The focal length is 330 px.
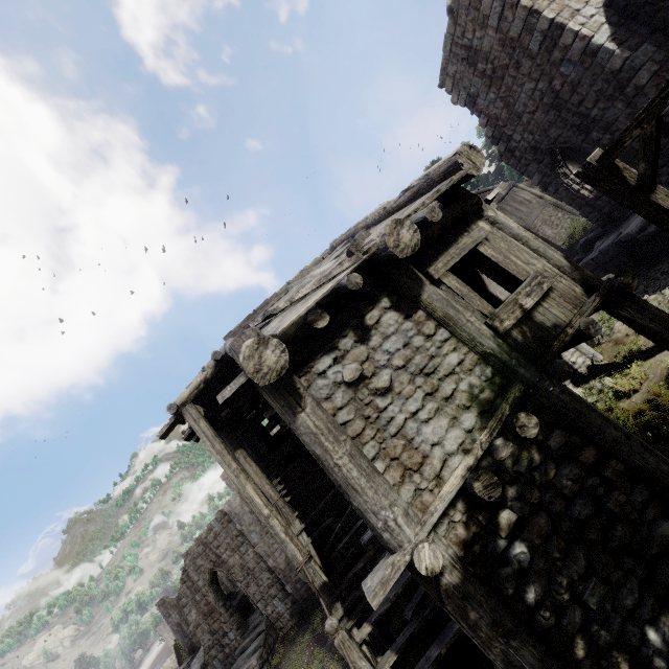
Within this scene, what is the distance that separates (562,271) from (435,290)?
91.0 inches

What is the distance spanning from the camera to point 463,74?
1376 centimetres

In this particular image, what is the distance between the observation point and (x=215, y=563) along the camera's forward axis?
20.3m

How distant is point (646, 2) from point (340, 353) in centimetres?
1352

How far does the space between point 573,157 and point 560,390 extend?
1427 cm

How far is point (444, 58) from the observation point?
1380cm

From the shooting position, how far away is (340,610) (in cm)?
749

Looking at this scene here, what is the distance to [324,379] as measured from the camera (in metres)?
4.69

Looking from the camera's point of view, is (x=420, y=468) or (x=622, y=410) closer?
(x=420, y=468)

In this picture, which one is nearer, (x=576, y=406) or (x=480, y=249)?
(x=576, y=406)

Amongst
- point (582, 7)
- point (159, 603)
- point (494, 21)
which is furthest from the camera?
point (159, 603)

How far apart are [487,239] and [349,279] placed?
2.89 meters

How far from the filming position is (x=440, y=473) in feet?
13.6

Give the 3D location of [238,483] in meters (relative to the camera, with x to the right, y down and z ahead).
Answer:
(-2.48, 3.87, 8.68)

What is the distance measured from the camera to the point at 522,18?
419 inches

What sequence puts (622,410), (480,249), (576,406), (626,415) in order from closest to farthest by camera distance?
(576,406) → (480,249) → (626,415) → (622,410)

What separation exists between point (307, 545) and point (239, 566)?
13.9 meters

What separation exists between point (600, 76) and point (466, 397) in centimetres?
1240

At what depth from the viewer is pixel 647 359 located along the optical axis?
322 inches

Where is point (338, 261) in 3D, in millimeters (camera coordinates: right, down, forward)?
(68, -1341, 6176)

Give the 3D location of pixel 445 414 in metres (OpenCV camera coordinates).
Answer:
(1.49, 1.07, 4.46)

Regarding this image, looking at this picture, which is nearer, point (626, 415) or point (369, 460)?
point (369, 460)

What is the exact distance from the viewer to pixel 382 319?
5.07 m
